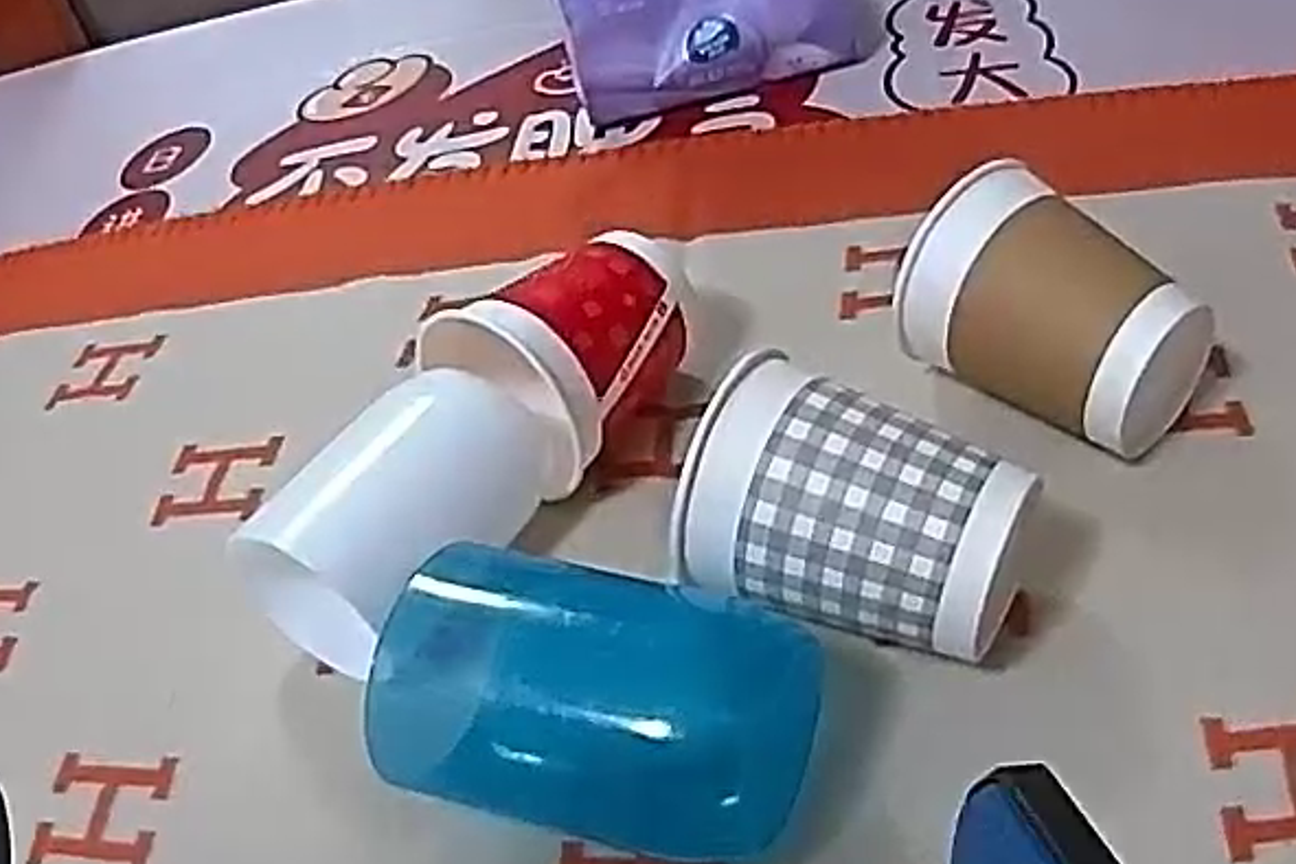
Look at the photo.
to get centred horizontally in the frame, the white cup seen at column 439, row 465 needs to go right.
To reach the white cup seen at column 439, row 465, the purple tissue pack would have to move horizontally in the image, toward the left.
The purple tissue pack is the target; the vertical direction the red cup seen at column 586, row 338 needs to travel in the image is up.
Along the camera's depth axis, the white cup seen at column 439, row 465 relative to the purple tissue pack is closer.
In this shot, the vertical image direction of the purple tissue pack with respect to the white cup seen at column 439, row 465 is up.
